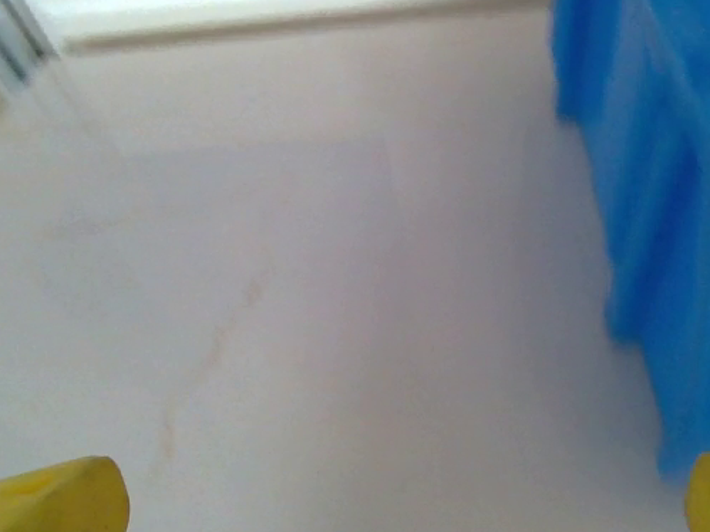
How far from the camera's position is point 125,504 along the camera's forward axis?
3.86 inches

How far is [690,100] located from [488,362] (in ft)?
0.378

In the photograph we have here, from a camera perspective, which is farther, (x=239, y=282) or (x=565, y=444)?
(x=239, y=282)

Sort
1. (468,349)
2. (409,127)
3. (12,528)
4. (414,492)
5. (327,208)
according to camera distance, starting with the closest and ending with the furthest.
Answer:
1. (12,528)
2. (414,492)
3. (468,349)
4. (327,208)
5. (409,127)

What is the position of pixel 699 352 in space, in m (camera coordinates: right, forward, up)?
(0.081, 0.125, -0.020)

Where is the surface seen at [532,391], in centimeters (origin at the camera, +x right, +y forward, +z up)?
(6.4, 19.6, -4.5)

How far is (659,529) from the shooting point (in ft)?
0.527

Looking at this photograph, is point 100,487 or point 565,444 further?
point 565,444

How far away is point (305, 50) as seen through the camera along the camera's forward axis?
0.374 metres

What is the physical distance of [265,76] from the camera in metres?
0.362

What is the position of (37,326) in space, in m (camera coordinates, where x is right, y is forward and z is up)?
(-0.141, 0.258, -0.027)

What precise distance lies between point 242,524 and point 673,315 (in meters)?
0.153

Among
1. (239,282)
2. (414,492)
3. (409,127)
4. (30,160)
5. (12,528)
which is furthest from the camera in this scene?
(30,160)

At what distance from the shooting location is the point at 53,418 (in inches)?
8.88

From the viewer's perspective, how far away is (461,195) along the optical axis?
0.264 metres

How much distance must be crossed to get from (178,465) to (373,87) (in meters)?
0.233

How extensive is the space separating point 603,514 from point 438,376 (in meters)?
0.071

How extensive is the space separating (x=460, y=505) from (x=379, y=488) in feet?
0.089

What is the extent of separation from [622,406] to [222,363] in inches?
5.97

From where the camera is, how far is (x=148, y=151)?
33.0cm

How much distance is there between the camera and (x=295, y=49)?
1.235 ft

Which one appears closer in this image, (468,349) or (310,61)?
(468,349)

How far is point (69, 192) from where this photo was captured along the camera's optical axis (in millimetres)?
318
